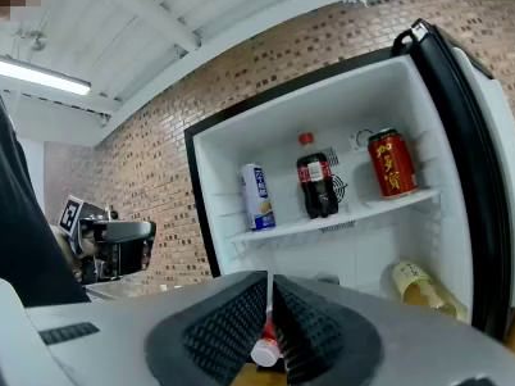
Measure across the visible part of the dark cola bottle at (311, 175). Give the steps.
Physical size ~ 6.4 cm
Endpoints: (299, 178), (330, 171)
Apparent size = sqrt((330 - 299)**2 + (178 - 171)**2) = 32 px
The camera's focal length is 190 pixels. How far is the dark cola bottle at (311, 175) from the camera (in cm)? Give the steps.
Depth = focal length * physical size / apparent size = 190 * 6.4 / 32 = 38.0 cm
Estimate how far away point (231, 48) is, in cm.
170.7
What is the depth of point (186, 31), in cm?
168.0
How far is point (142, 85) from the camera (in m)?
2.25
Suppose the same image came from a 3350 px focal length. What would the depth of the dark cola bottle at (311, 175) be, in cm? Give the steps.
Depth = focal length * physical size / apparent size = 3350 * 6.4 / 32 = 670.0 cm
